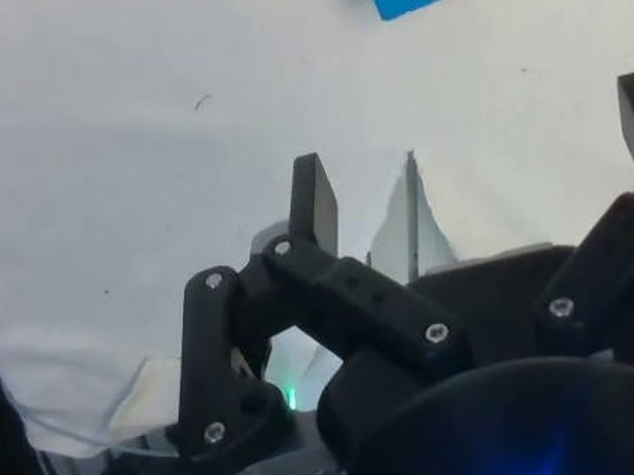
Query: Guess how far point (x=200, y=76) is from the lens. Answer in inches. Round it. Digits only.
Result: 23
Query: What is the distance between the camera and point (x=124, y=243) in inches? Round it. Digits only.
Result: 27
Query: How far away from the viewer does point (x=384, y=133) sit in inches? Round it. Digits only.
Result: 24
